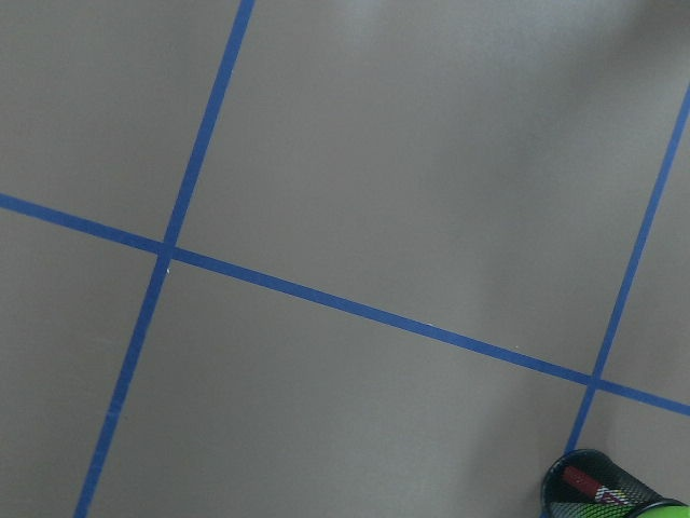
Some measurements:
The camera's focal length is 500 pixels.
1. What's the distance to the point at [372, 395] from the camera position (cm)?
43.2
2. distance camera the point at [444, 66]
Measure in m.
0.416
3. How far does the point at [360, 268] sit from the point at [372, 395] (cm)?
11.1
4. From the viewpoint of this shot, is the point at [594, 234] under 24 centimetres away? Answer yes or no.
No
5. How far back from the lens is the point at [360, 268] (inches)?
16.5
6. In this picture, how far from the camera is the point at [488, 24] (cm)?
41.9
